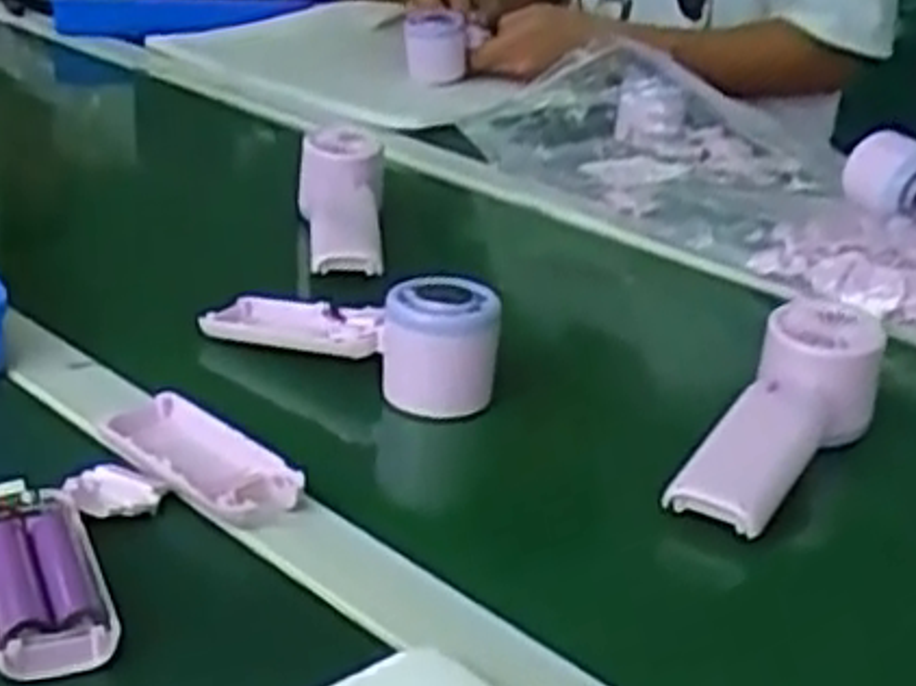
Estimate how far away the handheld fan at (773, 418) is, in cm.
60.8
